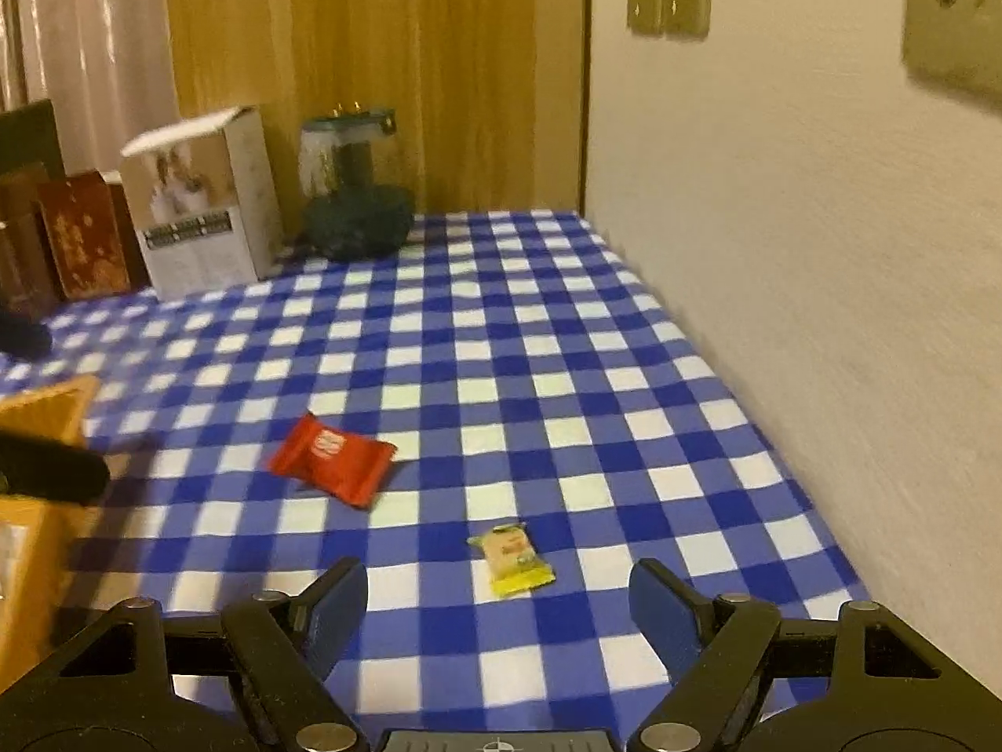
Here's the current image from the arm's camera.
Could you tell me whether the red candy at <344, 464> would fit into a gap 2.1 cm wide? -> no
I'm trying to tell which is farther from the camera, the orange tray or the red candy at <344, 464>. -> It would be the red candy.
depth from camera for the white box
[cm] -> I'd say 51.9 cm.
